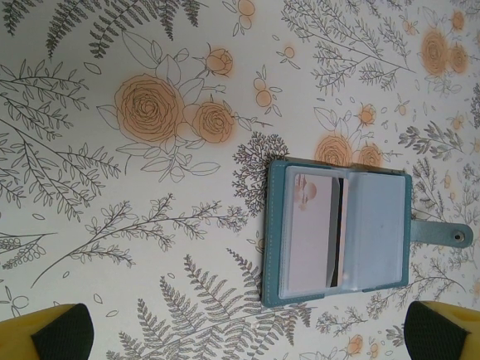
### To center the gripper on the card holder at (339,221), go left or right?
right

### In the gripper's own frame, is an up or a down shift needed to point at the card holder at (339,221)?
down

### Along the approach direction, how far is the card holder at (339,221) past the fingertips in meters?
0.151

